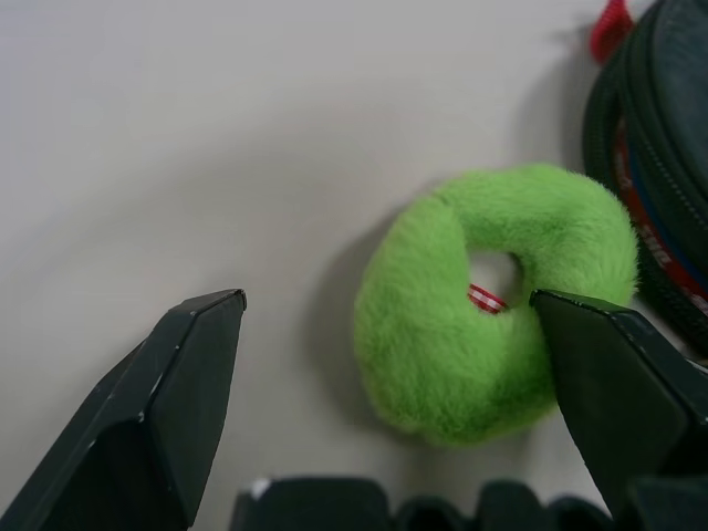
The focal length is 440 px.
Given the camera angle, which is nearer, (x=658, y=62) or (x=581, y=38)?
(x=658, y=62)

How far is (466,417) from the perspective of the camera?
89 millimetres

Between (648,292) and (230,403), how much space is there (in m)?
0.110

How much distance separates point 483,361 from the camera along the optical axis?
3.59 inches

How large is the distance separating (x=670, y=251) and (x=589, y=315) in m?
0.051

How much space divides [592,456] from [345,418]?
0.050m

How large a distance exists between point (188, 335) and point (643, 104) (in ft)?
0.417

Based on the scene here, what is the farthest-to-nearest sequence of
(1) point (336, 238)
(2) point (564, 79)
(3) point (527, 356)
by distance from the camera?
(2) point (564, 79), (1) point (336, 238), (3) point (527, 356)

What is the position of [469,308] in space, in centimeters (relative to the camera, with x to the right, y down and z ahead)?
(2.6, 0.9, 9.7)

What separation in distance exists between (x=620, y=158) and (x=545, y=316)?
2.38 inches

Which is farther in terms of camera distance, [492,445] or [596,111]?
[596,111]

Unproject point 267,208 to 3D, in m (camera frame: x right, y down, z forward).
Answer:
(-0.025, -0.017, 0.125)

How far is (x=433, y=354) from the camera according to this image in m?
0.091

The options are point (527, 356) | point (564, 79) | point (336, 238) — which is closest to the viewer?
point (527, 356)

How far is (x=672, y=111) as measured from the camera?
0.364 feet

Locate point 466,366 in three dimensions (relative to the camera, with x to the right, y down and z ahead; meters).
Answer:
(0.023, 0.021, 0.090)

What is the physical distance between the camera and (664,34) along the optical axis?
4.79 inches

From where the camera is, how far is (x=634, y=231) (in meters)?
0.116

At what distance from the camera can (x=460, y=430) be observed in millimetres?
89

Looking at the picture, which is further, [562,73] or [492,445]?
[562,73]

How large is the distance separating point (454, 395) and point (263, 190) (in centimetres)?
7.8

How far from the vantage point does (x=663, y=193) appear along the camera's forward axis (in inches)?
4.28

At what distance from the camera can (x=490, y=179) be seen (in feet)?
0.364
